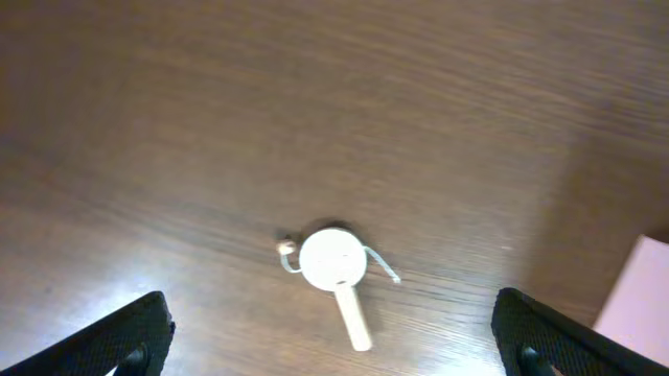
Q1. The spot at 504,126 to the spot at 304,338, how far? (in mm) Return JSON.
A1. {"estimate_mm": 235}

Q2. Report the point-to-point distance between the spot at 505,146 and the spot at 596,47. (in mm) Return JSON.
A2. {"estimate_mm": 93}

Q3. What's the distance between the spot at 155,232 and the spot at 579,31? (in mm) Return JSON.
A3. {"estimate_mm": 361}

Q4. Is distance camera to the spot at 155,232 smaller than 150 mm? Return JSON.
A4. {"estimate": false}

